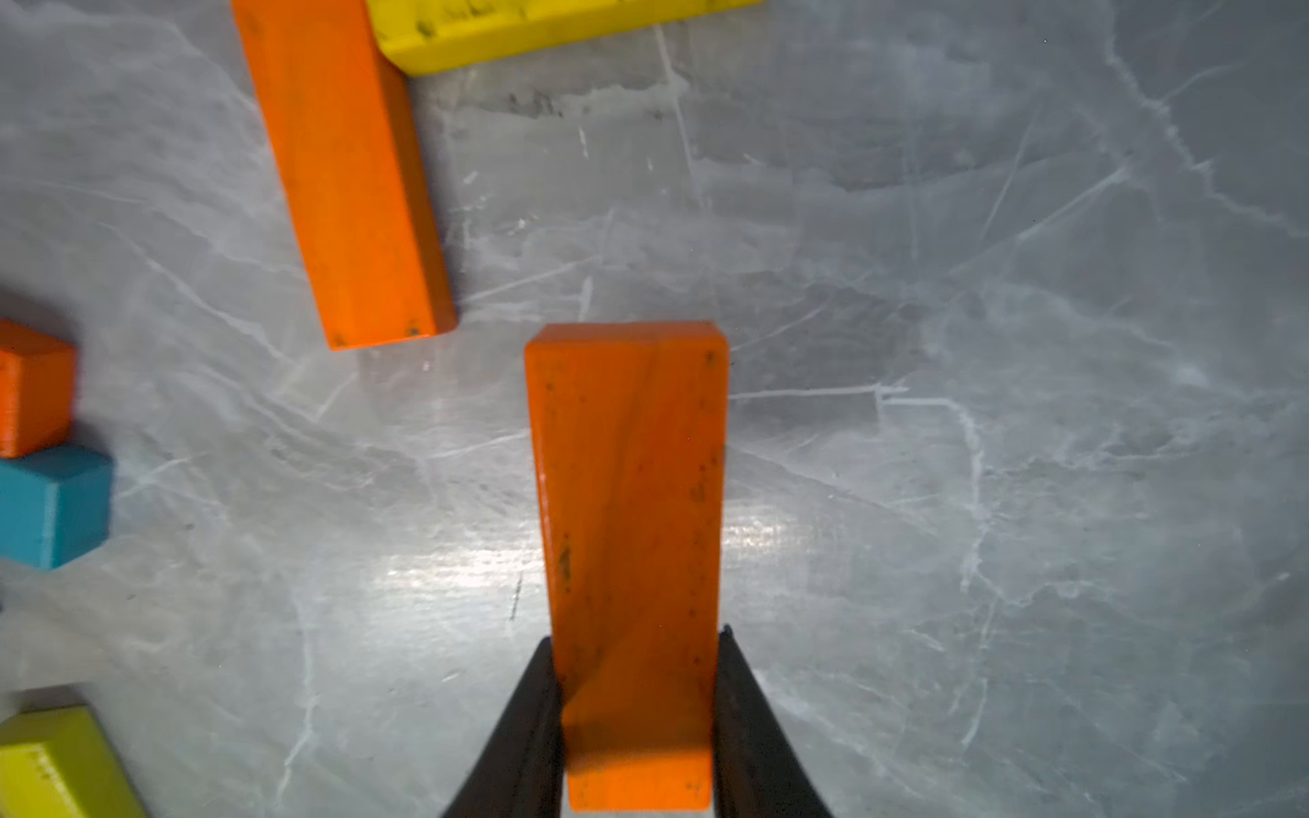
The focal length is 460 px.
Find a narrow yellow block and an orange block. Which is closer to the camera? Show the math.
Narrow yellow block: pixel (433, 35), depth ≈ 10.1 cm
Orange block: pixel (624, 384), depth ≈ 6.7 cm
Comparison: 6.7 < 10.1
Closer to the camera: orange block
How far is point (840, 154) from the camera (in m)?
0.118
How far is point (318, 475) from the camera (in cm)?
14.1
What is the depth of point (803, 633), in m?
0.152
